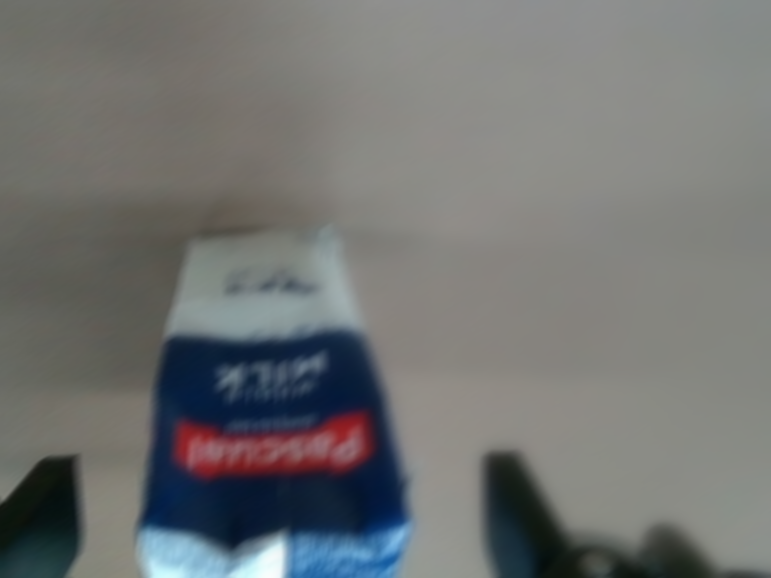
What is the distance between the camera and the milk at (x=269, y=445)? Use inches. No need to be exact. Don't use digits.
Seven inches
